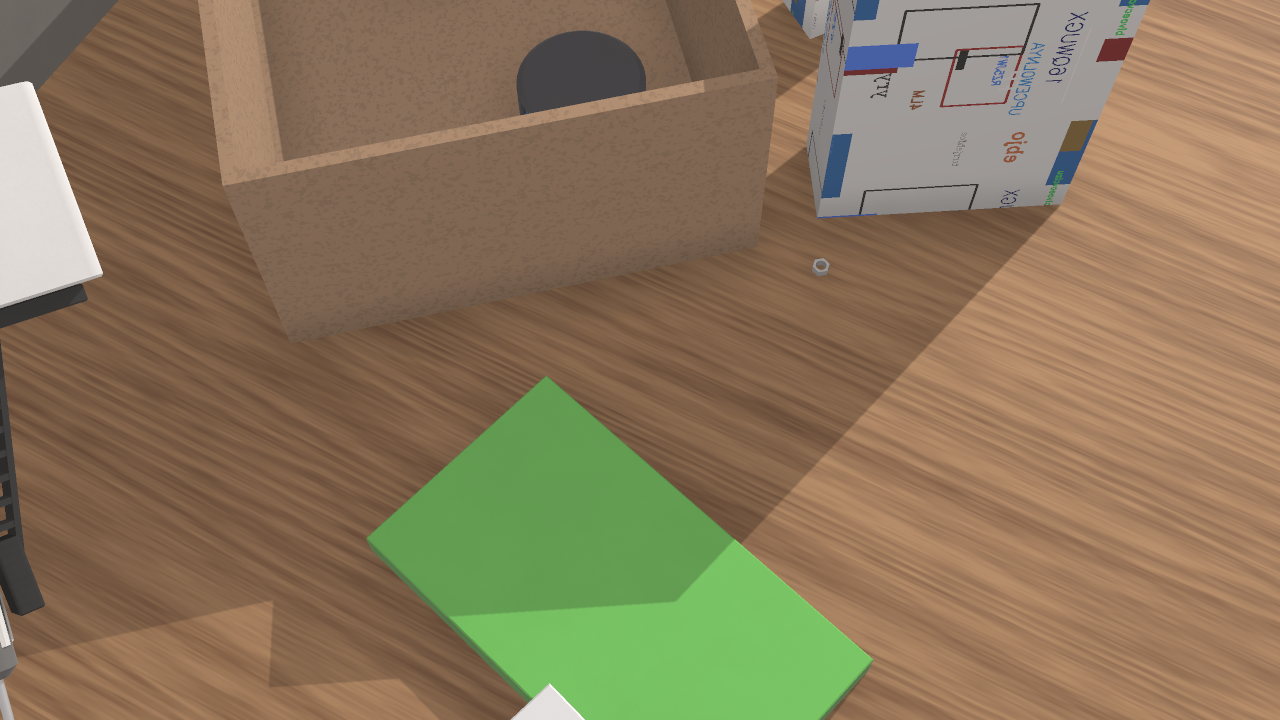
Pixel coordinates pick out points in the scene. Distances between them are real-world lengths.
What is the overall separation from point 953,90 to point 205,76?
0.507 metres

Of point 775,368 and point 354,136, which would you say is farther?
point 354,136

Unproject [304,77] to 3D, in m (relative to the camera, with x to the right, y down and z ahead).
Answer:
(-0.229, -0.193, 1.022)

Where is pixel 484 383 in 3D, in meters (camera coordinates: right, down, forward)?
(-0.095, 0.014, 0.914)

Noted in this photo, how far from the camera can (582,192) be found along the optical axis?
0.860m

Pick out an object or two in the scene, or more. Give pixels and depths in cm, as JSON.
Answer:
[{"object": "box", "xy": [608, 580], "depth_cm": 83.2}]

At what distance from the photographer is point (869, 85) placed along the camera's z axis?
85.1 cm

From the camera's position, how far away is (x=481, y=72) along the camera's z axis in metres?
1.023

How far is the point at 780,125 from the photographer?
1.005 meters

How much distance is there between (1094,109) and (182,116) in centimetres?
59.1

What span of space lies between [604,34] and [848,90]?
210 millimetres

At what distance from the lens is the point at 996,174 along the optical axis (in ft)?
3.078

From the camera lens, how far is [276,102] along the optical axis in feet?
3.319

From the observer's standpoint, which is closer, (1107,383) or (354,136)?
(1107,383)

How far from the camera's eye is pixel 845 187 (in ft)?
3.083

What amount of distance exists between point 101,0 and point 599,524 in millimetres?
952

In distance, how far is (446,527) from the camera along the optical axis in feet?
2.779

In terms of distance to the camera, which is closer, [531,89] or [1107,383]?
[1107,383]
